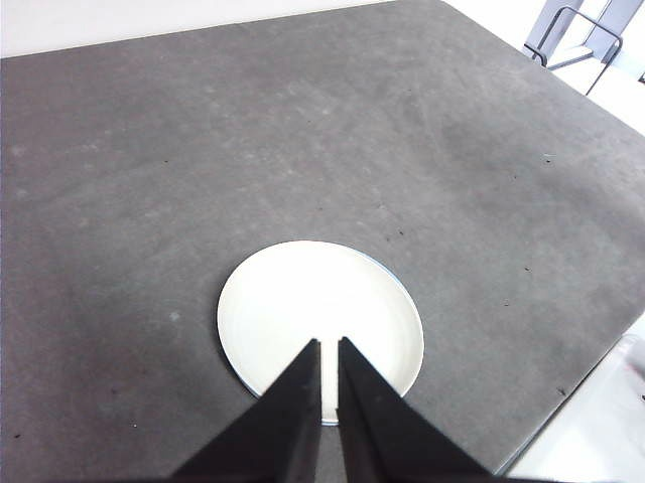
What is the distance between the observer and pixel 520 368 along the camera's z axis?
0.492m

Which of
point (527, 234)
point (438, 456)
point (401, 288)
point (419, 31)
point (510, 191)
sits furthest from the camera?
point (419, 31)

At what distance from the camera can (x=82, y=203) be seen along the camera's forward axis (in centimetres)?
51.1

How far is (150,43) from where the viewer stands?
73.8 cm

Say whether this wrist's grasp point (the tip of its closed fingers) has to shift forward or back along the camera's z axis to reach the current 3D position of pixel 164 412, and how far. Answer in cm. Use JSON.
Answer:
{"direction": "forward", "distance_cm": 26.7}

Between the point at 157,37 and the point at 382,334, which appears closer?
the point at 382,334

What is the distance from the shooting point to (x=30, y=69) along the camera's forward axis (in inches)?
25.10

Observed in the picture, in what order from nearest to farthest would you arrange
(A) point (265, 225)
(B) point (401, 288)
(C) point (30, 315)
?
(C) point (30, 315), (B) point (401, 288), (A) point (265, 225)

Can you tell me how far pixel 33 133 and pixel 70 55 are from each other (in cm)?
18.1

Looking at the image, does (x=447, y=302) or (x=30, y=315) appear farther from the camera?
(x=447, y=302)

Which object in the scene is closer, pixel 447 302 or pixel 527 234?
pixel 447 302

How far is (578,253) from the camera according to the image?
0.630 m

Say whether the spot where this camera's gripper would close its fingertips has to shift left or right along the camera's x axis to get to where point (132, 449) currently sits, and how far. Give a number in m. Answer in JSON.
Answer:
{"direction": "left", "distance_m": 0.159}

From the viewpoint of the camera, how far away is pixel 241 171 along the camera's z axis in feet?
1.954

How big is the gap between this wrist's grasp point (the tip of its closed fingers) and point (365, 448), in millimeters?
44

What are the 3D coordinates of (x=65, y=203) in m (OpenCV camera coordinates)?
(-0.292, -0.042, 0.507)

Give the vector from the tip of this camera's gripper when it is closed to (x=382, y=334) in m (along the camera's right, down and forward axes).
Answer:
(0.053, 0.066, 0.348)

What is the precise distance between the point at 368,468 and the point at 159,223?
0.483 metres

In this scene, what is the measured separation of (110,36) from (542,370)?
76.8cm

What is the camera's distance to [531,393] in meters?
0.474

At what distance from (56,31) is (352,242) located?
0.533m

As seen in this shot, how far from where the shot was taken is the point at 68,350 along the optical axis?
15.98 inches

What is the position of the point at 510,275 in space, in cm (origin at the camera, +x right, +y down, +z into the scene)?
(22.6, 4.2, 57.6)

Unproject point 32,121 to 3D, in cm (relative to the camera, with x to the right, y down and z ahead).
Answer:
(-37.3, -15.2, 57.6)

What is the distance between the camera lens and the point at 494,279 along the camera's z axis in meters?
0.566

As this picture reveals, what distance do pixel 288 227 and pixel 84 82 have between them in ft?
1.226

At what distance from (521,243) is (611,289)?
125 mm
